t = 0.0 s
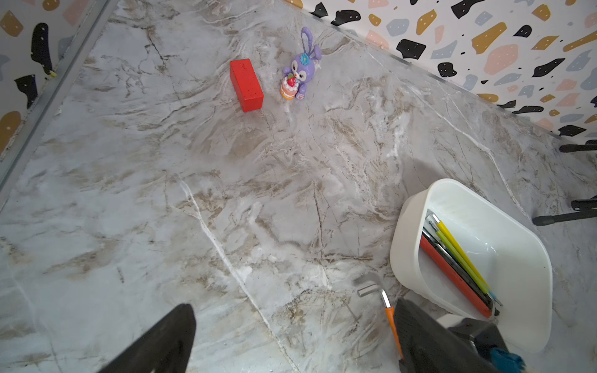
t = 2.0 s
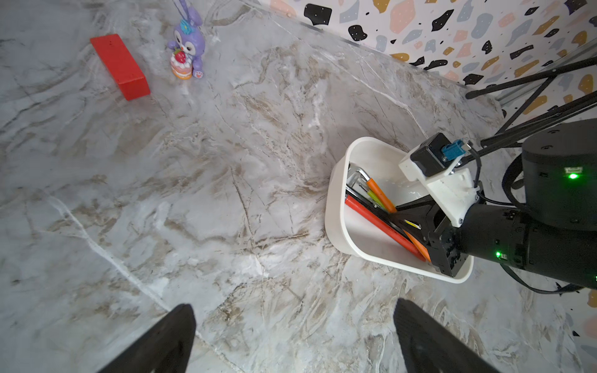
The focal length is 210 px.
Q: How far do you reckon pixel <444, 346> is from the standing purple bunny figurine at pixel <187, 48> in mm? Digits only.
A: 338
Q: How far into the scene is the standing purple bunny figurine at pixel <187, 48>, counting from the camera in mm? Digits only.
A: 258
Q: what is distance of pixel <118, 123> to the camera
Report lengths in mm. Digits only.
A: 244
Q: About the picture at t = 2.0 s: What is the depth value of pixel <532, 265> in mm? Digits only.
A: 185
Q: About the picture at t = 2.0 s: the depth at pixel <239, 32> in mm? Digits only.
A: 337
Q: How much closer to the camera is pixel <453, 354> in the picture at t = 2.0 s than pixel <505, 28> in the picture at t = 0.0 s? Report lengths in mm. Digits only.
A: 305
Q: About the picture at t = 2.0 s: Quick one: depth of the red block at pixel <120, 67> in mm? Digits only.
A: 233
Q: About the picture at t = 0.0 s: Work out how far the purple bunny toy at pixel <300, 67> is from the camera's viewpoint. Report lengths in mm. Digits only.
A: 292
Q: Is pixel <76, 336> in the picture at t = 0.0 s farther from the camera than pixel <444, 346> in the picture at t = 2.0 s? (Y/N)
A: Y
